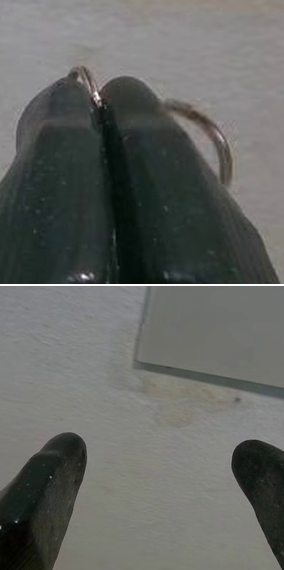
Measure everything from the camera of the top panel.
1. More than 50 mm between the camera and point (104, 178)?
Yes.
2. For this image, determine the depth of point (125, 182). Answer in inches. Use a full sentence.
In camera coordinates, point (125, 182) has a depth of 2.8 in.
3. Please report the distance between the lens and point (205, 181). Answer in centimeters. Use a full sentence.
Seen from the camera, point (205, 181) lies at a depth of 7.2 cm.
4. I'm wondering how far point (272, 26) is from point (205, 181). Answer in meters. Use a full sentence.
The Euclidean distance from point (205, 181) to point (272, 26) measures 0.151 m.
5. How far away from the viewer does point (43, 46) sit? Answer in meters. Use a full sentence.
Point (43, 46) has a depth from the camera of 0.209 m.
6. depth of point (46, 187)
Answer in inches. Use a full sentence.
The camera sees point (46, 187) at a depth of 2.6 in.
